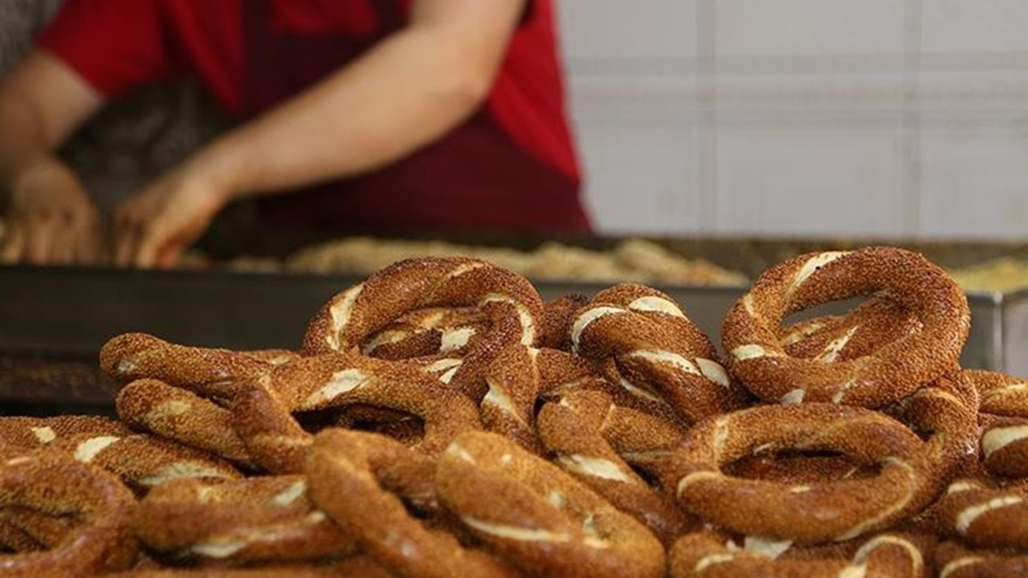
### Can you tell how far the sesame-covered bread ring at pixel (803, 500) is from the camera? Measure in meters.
approx. 1.367m

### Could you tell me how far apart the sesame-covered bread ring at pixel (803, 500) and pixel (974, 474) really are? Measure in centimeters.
approx. 12.1cm

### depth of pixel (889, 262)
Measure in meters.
approx. 1.514m

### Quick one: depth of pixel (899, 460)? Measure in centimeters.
approx. 140.0cm

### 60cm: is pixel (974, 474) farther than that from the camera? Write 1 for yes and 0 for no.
1

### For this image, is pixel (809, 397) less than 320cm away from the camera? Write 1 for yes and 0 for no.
1

